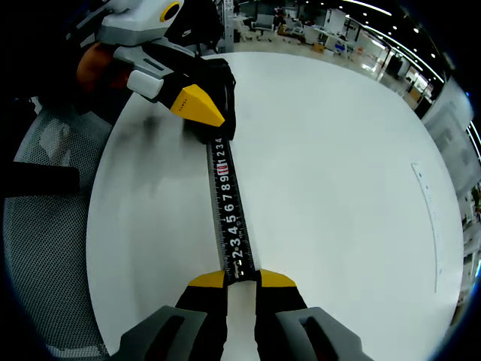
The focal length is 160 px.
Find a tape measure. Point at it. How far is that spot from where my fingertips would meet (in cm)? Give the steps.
Where the fingertips would meet: pixel (247, 265), depth ≈ 12.5 cm
Tape measure: pixel (231, 229), depth ≈ 12.1 cm
Forward = object depth − fingertip depth = 12.1 − 12.5 = -0.4 cm
Right of the fingertips ≈ -1.3 cm
Down from the fingertips ≈ -3.3 cm
Straight-line distance = √(forward² + right² + down²) = √((-0.4)² + (-1.3)² + (-3.3)²) = 3.6 cm
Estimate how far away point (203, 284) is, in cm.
8.0
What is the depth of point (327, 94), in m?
0.238
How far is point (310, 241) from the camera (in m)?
0.138
